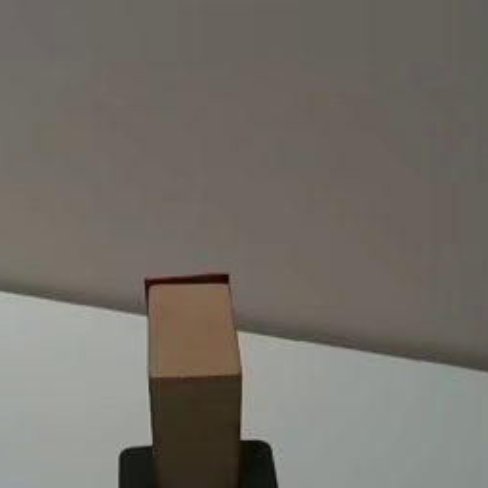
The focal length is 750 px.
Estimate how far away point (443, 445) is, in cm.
38.2
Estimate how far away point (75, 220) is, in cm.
46.3
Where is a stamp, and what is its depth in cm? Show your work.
Position in the image: (195, 382)
Edges: (151, 401), (241, 397)
Apparent size = sqrt((241 - 151)^2 + (401 - 397)^2) = 90 px
Real size: about 1.8 cm
Depth = focal length * real size / apparent size = 750 * 1.8 / 90 = 15.0 cm
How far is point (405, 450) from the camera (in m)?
0.381
